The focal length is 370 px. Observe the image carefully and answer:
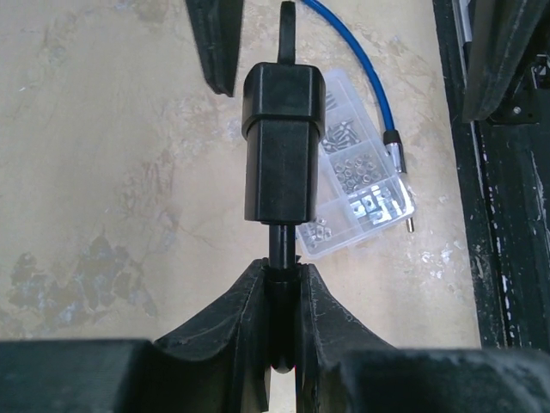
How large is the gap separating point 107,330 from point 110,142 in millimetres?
226

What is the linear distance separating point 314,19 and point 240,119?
187mm

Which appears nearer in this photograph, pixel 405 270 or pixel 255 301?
pixel 255 301

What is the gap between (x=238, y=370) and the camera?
0.070m

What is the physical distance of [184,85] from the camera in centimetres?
50.0

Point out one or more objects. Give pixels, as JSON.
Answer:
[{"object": "blue cable", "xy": [368, 73]}]

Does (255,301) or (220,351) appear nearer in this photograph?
(220,351)

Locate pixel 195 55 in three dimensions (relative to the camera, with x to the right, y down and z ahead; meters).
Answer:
(-0.107, -0.205, 0.512)

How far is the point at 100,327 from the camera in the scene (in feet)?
1.383

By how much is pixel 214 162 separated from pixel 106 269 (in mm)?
176

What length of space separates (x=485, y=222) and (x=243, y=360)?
0.451 metres

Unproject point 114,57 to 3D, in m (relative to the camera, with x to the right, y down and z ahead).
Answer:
(-0.215, -0.201, 0.516)

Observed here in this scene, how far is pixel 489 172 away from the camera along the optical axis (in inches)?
17.68

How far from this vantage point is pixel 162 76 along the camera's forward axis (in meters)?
0.505

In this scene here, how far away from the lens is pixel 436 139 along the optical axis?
468mm

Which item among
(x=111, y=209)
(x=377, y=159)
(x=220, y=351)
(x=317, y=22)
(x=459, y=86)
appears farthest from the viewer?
(x=317, y=22)

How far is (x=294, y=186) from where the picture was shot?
0.365ft

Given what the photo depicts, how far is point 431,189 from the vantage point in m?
0.450
